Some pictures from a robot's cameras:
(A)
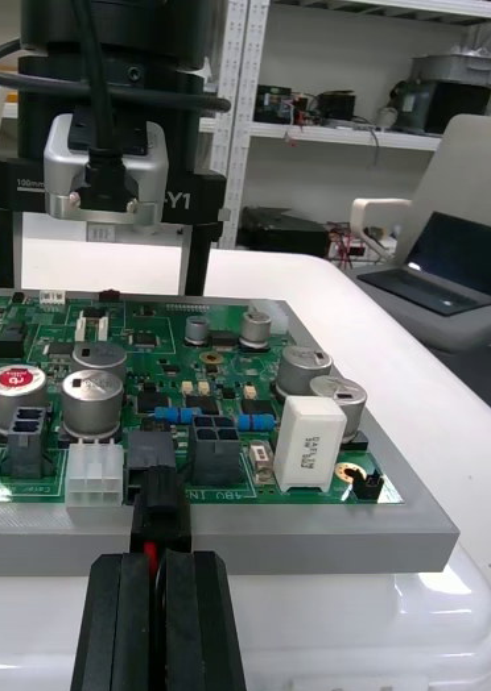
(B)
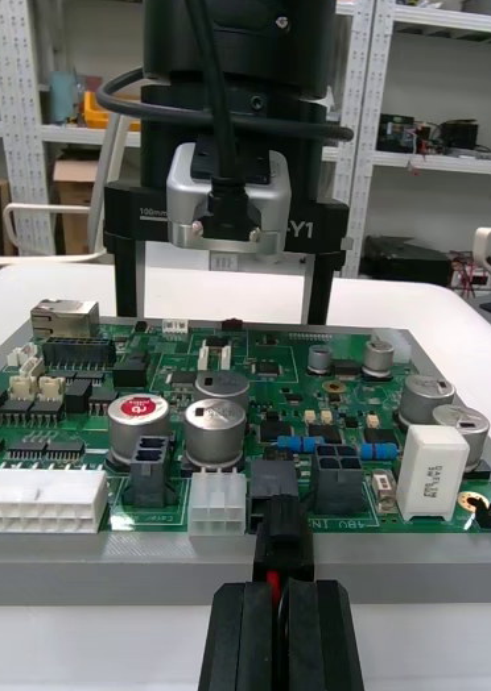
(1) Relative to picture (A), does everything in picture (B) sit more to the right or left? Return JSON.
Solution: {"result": "right"}
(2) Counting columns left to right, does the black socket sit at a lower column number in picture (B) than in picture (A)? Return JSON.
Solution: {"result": "no"}
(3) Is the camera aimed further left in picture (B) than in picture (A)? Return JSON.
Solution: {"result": "yes"}
